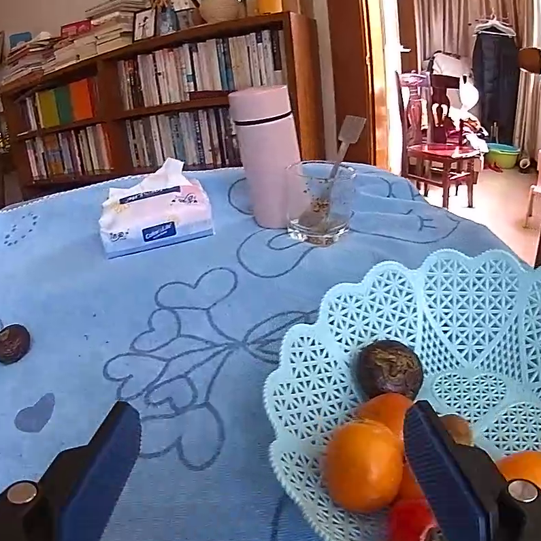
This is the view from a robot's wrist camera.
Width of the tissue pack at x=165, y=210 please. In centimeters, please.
Roughly 12.1 centimeters.
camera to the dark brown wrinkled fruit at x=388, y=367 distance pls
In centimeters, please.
Somewhere near 22.4 centimeters.
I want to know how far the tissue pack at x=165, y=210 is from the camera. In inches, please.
About 17.3 inches.
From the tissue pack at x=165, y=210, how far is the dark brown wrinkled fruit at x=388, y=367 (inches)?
They're about 12.2 inches apart.
